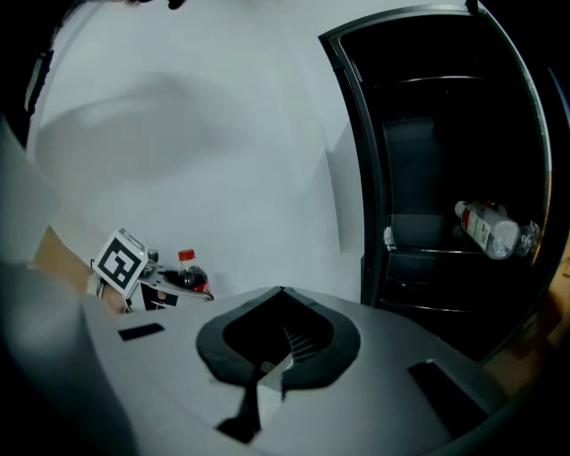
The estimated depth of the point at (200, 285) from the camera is 20.7 cm.
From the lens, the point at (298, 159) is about 58.3 cm away.
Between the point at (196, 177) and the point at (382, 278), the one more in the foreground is the point at (382, 278).
